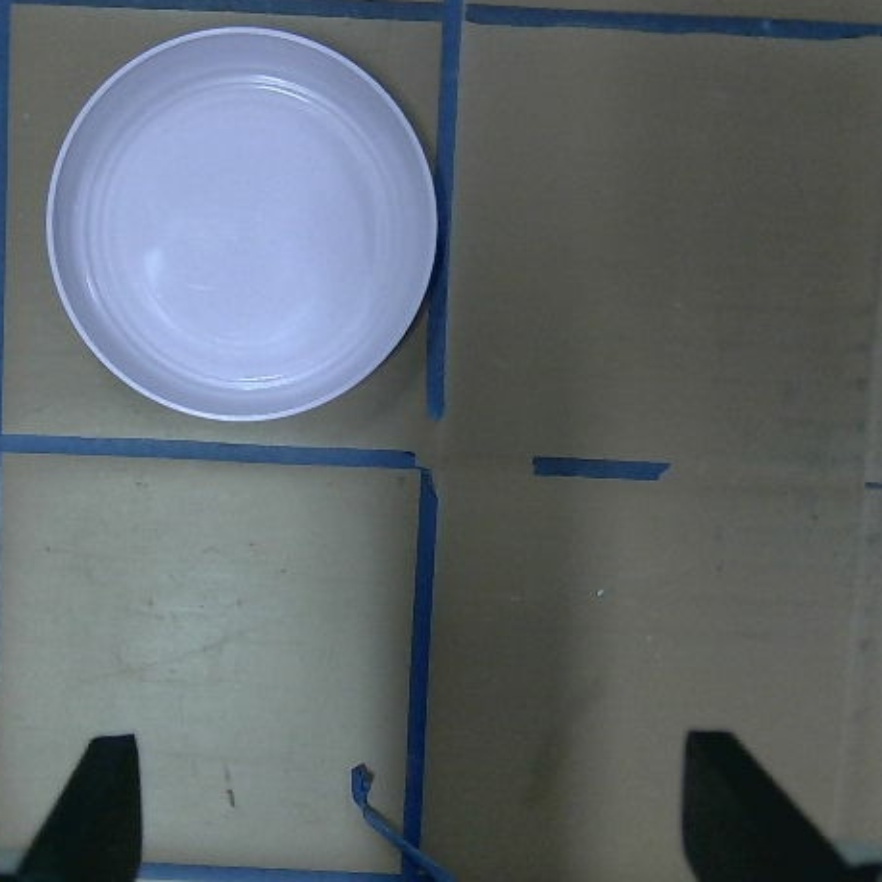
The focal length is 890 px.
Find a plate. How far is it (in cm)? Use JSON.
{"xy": [241, 198], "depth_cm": 47.5}
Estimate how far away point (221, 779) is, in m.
0.497
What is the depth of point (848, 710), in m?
0.495
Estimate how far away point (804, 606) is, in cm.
49.1
